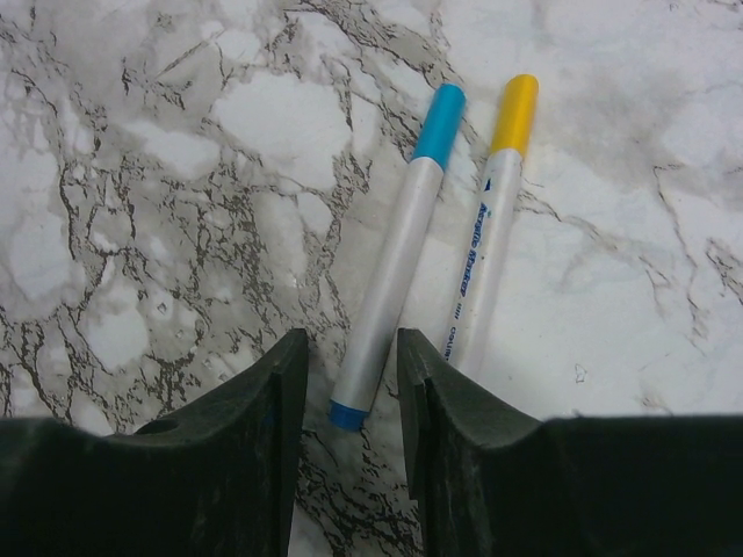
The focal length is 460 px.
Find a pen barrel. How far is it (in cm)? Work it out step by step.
Pixel: (473, 308)
Edge pixels: (466, 257), (502, 265)
Apparent span = sqrt((502 - 466)**2 + (265 - 257)**2) = 37 px
Real span ~ 1.2 cm
Distance from the camera = focal length * real span / apparent span = 460 * 1.2 / 37 = 14.9 cm
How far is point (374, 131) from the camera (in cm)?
17.0
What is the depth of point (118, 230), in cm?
16.7
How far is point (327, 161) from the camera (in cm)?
16.9
